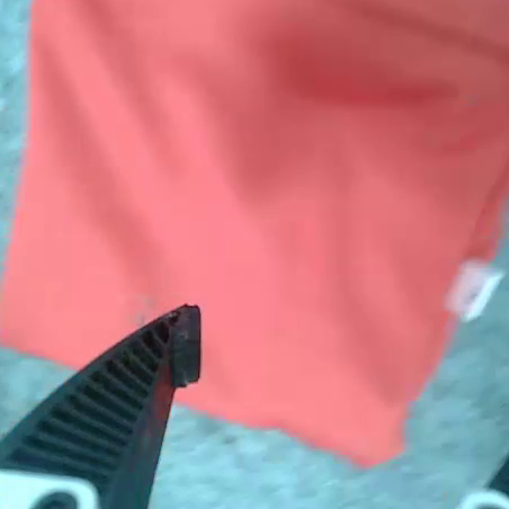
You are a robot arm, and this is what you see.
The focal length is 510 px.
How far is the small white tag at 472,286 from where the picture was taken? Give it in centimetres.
18.4cm
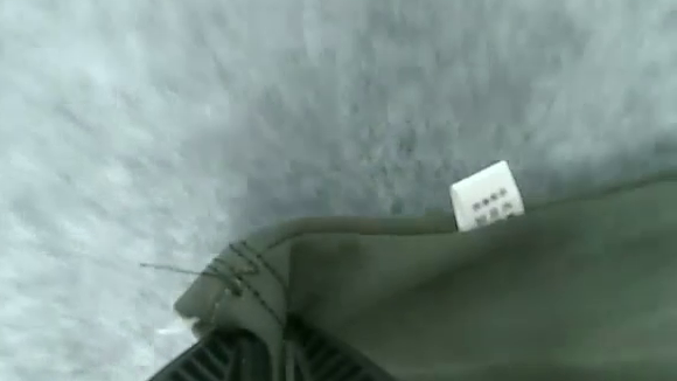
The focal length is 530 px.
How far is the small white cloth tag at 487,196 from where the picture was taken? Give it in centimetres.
13.8cm
